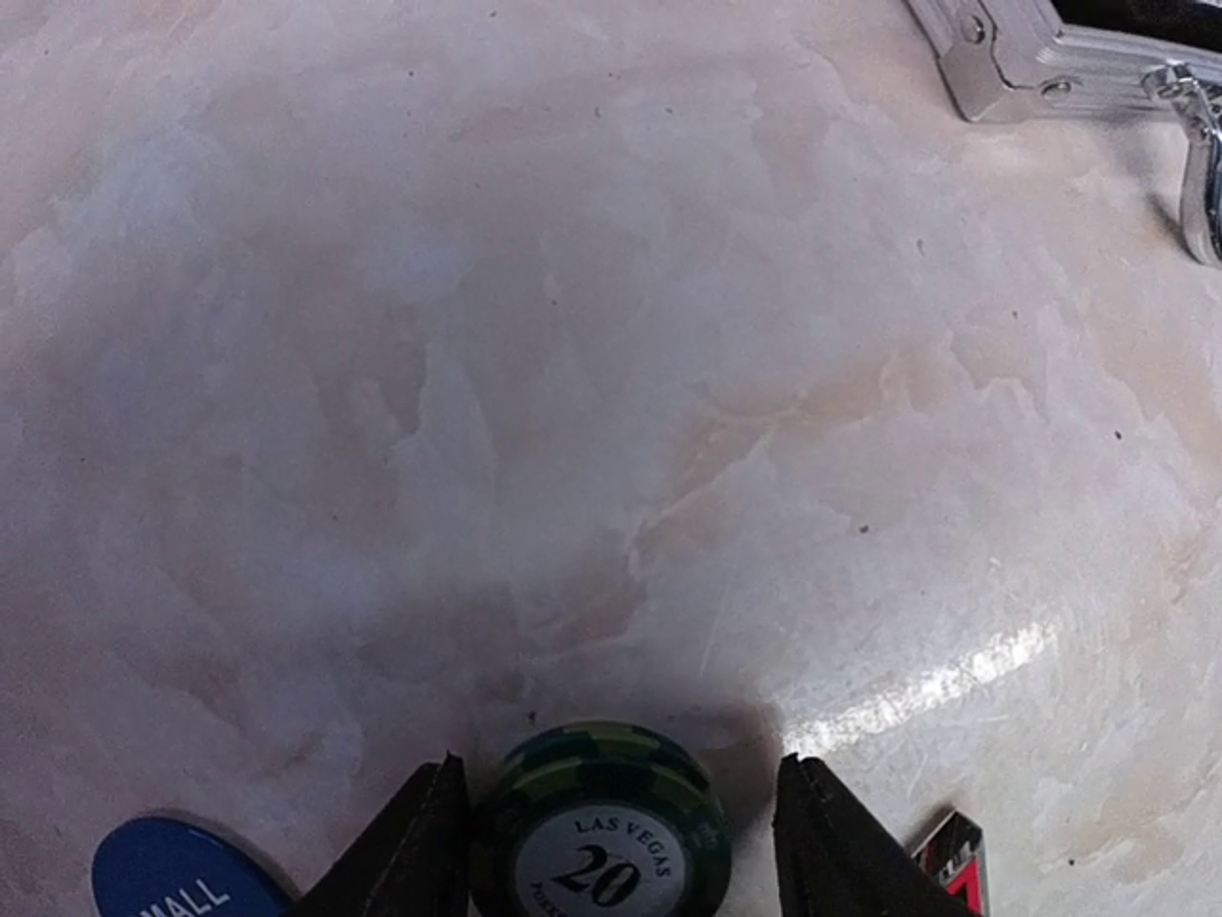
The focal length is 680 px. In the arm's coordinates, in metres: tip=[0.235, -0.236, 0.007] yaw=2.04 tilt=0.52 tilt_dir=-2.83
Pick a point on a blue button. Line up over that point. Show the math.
Blue button: pixel (159, 868)
Spot straight below the gripper: (621, 793)
Gap right in the image ≈ -0.085 m
Gap up in the image ≈ -0.022 m
Image right, in the arm's axes = (cos(yaw), sin(yaw)) = (cos(2.04), sin(2.04)) = (-0.452, 0.892)
Image up, in the arm's axes = (-sin(yaw), cos(yaw)) = (-0.892, -0.452)
Move = gap right × image right + gap up × image up = -0.085 × (-0.452, 0.892) + (-0.022) × (-0.892, -0.452) = (0.058, -0.066) m
New position = tip + move = (0.235, -0.236) + (0.058, -0.066) = (0.293, -0.302) m
Length of the move = √(0.058² + (-0.066)²) = 0.088 m
Lined up before moving (within 0.02 m)? 0.088 ≥ 0.02, so no
